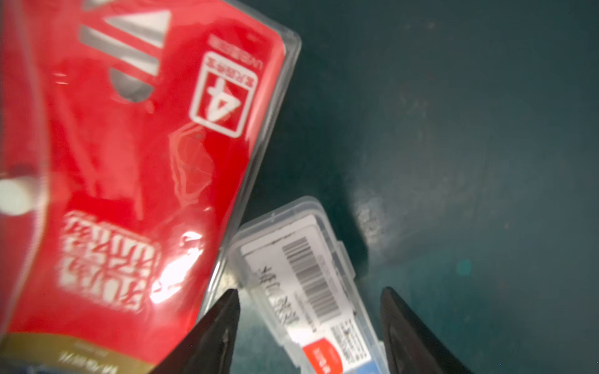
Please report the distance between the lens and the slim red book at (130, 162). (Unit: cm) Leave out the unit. 7.8
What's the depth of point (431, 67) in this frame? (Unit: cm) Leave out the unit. 8.7
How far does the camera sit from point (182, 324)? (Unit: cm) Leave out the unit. 9.4
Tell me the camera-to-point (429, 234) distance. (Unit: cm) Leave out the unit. 10.7
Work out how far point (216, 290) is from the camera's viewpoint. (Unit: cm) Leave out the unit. 10.1
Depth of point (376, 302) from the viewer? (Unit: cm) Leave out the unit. 11.5
